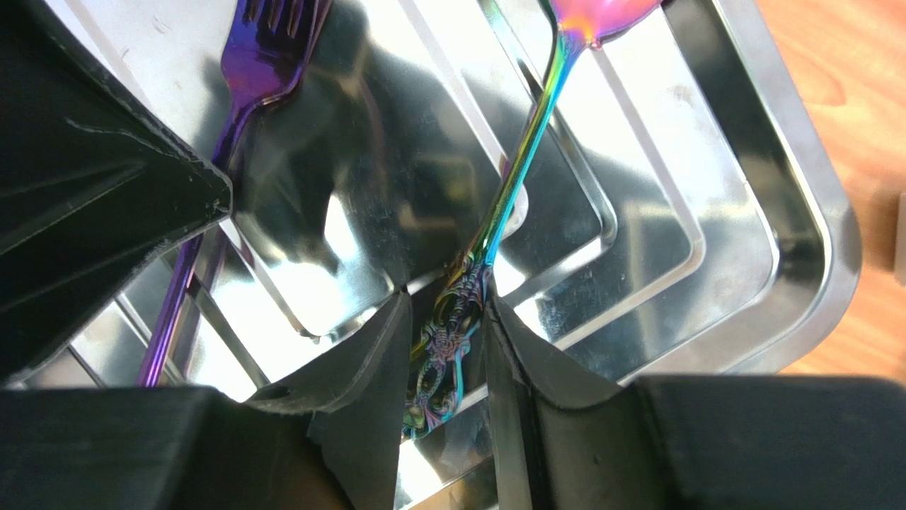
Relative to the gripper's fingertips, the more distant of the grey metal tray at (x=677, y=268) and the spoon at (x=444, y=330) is the grey metal tray.
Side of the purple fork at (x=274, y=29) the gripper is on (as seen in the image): right
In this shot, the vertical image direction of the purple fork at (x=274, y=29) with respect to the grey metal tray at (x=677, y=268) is up.
